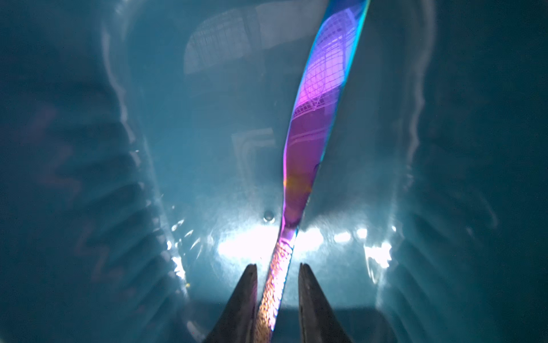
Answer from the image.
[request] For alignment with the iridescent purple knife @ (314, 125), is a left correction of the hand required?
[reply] no
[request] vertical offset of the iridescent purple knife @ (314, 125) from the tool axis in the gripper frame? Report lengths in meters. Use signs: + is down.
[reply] -0.065
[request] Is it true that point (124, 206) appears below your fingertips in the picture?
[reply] no
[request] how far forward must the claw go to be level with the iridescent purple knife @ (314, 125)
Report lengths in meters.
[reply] 0.016
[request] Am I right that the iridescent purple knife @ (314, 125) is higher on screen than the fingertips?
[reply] yes
